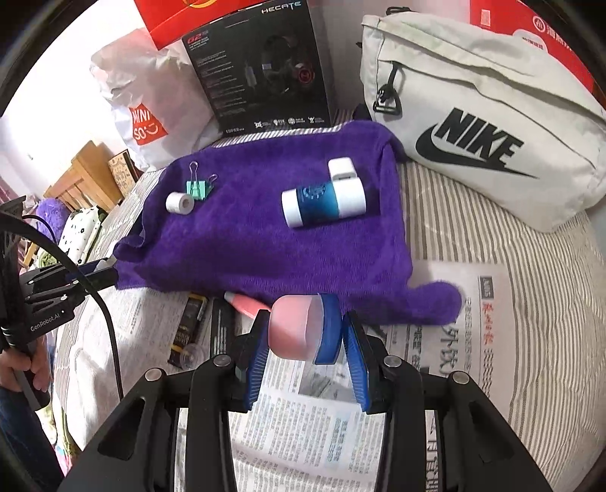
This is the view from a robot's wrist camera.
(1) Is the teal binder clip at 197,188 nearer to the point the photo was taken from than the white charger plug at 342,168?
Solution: no
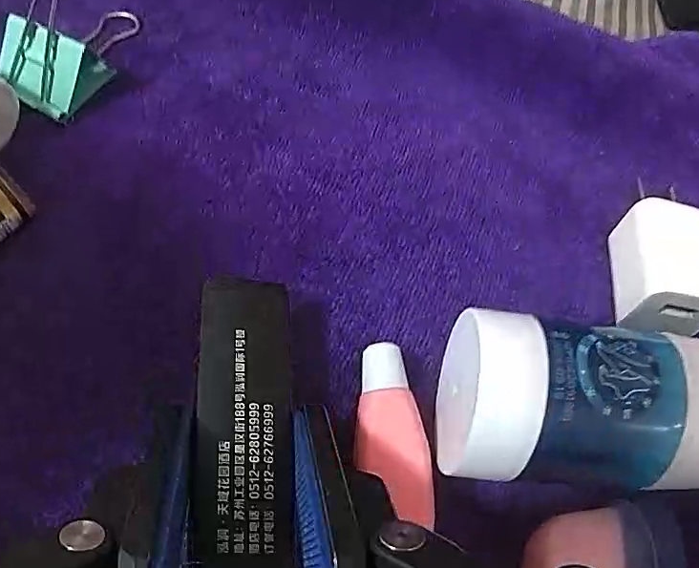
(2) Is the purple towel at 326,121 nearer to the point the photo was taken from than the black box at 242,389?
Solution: no
